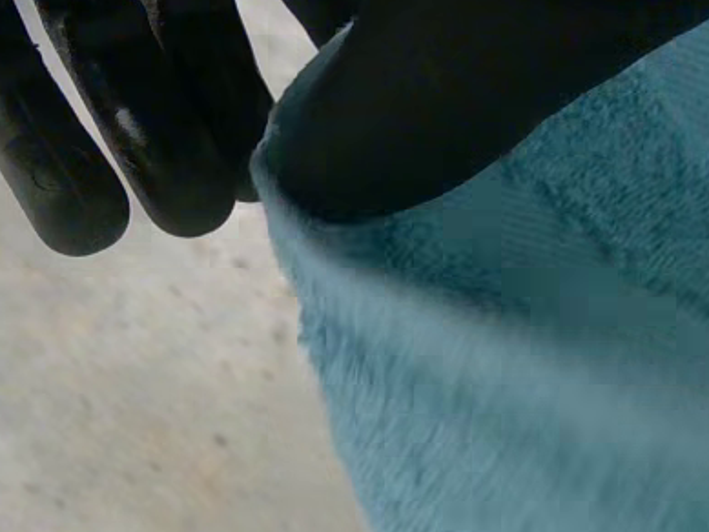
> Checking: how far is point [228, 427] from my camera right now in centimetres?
58.9 cm.
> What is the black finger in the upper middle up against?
It's against a folded edge of the towel.
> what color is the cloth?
It's a teal blue.
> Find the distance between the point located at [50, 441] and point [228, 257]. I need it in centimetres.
23.2 cm.
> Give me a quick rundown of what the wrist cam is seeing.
Black fingers, likely the gripper's own, reach in from the top, and one of them is pressed against a fold of fuzzy fabric on the right. Behind them is a pale, speckled surface. Part of the view is blurry.
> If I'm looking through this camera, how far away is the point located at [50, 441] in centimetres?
62.1 cm.
